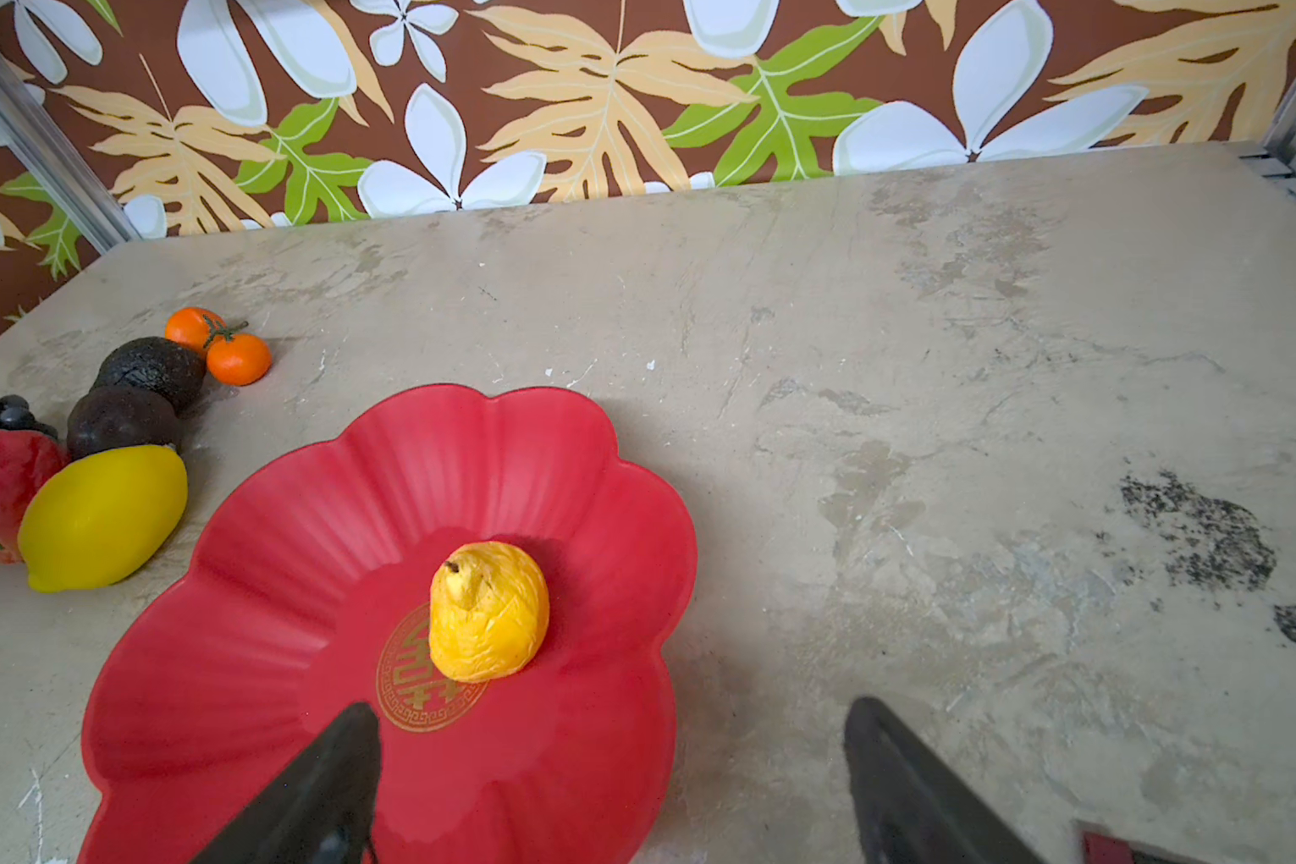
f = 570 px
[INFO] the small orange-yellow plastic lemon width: 49 millimetres
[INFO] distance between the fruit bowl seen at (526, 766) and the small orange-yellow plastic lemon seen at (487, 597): 66 millimetres
